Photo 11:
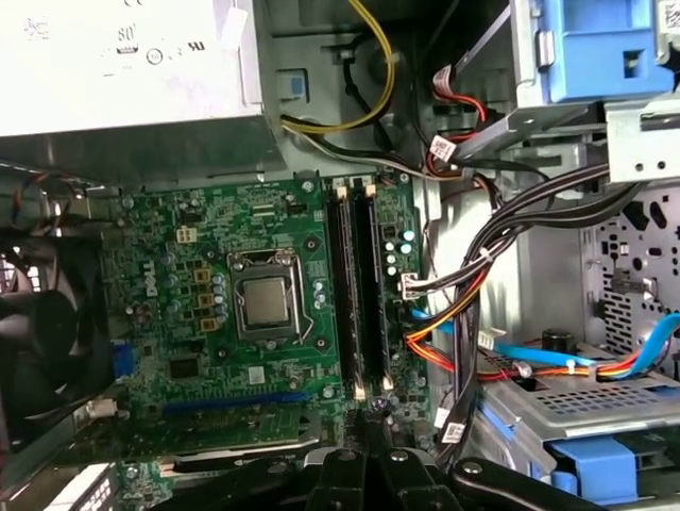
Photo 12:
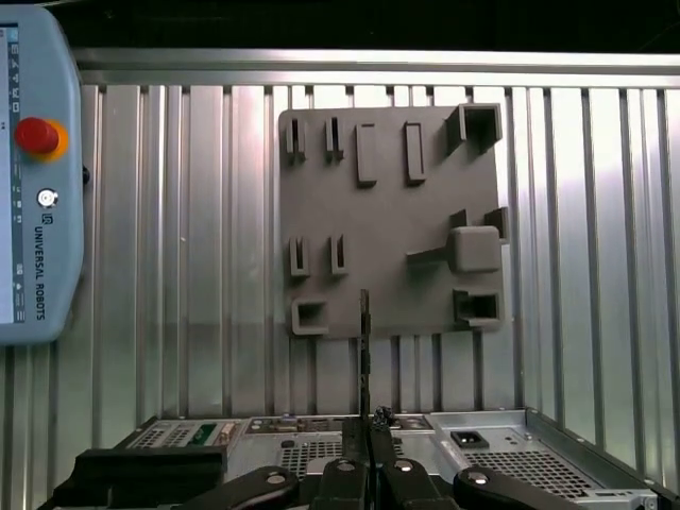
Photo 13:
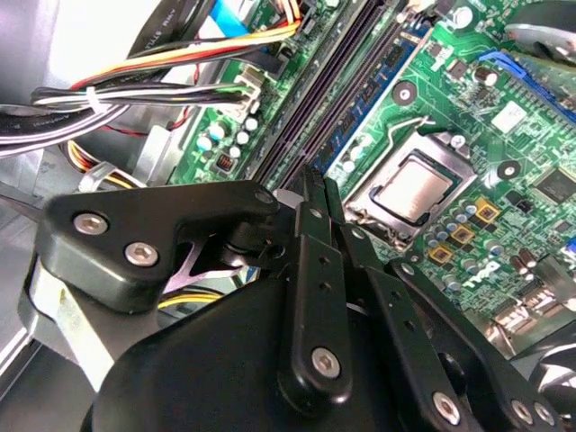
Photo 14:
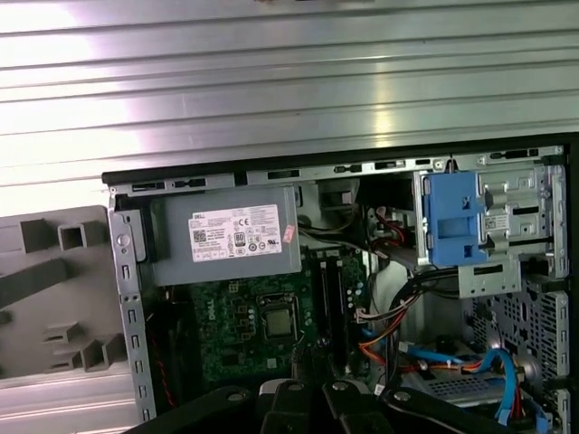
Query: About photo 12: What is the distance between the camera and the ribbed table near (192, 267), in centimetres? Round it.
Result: 39 cm
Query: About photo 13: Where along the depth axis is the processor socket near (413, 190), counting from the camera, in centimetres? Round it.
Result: 20 cm
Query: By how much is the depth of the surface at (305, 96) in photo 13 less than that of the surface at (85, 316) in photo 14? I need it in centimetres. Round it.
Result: 28 cm
